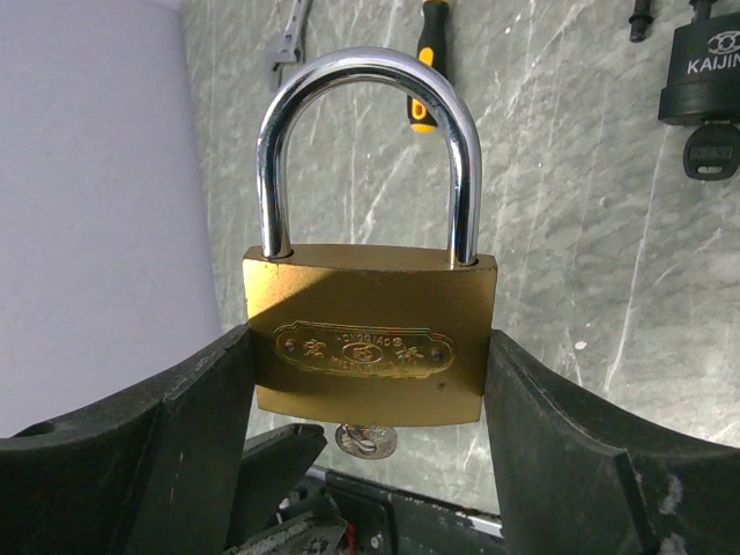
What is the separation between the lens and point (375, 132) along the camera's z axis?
0.47 meters

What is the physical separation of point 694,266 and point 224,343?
0.865 feet

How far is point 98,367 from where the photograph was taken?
0.70 metres

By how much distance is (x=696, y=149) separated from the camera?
25.1 centimetres

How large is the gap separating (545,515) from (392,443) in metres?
0.08

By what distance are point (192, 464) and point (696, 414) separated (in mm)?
288

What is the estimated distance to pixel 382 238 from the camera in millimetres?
477

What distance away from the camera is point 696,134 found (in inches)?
9.86

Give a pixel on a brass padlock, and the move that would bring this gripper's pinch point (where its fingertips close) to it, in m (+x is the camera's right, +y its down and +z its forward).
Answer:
(370,348), offset (0.000, 0.001, -0.016)

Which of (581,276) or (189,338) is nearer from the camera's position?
(581,276)

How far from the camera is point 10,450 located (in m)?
0.06

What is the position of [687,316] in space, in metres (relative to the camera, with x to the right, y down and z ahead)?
(0.181, 0.022, 0.277)

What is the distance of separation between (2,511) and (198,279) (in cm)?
78.0

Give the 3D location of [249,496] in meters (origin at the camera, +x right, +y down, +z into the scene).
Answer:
(-0.042, 0.075, 0.174)

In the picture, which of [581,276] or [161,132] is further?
[161,132]

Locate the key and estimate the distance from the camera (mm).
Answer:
(367, 439), 157 mm

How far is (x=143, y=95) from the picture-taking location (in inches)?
30.96

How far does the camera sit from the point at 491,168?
37.2 cm

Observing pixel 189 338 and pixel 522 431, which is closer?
pixel 522 431
